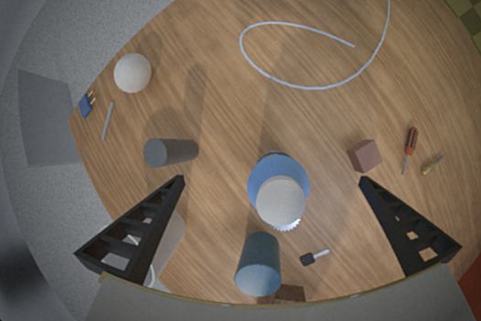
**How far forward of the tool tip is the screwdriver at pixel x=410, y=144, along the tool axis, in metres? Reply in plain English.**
Counting only the direction the gripper points, the screwdriver at pixel x=410, y=144 is ahead of the jaw tips by 0.109 m.

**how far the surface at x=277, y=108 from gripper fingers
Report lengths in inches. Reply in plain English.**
Right now, the surface at x=277, y=108 is 6.0 in from the gripper tips.

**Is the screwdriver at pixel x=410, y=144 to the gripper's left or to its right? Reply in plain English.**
The lateral correction needed for the screwdriver at pixel x=410, y=144 is to the right.

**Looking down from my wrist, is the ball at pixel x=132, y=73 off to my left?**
Yep

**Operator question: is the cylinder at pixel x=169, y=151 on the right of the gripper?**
Nope

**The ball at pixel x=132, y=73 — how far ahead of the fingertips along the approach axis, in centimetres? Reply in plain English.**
The along-axis distance from the fingertips to the ball at pixel x=132, y=73 works out to 13.6 cm.

